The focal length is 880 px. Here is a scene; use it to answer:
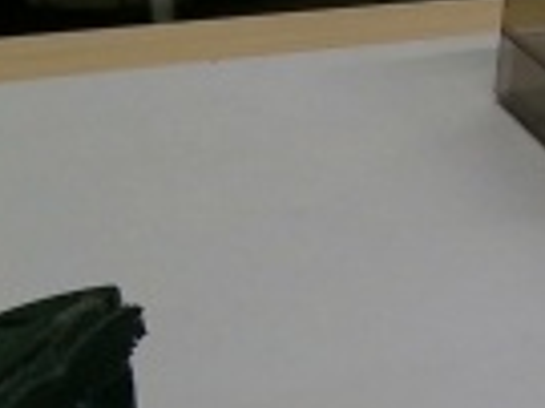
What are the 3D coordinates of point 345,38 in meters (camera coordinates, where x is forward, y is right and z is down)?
(0.525, 0.043, -0.095)

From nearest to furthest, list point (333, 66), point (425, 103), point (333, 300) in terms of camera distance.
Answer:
point (333, 300), point (425, 103), point (333, 66)

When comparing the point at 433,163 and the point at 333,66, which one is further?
the point at 333,66

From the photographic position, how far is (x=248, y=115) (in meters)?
0.41

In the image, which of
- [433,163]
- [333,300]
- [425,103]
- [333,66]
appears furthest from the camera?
[333,66]

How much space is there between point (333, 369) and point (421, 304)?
43 millimetres

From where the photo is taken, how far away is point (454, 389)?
0.26 metres

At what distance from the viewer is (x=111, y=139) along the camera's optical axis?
39.5 centimetres

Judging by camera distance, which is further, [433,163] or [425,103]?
[425,103]

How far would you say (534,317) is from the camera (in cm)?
28.6

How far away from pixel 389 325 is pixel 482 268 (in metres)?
0.05

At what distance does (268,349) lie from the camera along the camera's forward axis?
0.28 m

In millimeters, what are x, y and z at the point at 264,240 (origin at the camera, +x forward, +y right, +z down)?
(331, -2, 13)

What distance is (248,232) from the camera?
1.098ft

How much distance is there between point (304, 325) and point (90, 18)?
6.082 feet

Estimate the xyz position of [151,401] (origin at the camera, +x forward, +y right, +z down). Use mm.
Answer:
(266, -34, 58)

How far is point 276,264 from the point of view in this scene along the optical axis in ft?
1.04

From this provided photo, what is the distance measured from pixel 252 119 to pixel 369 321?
0.470ft

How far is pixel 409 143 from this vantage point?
1.262ft

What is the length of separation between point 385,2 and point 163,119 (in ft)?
6.08

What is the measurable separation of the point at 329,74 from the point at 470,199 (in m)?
0.12

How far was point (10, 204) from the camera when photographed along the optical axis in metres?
0.36
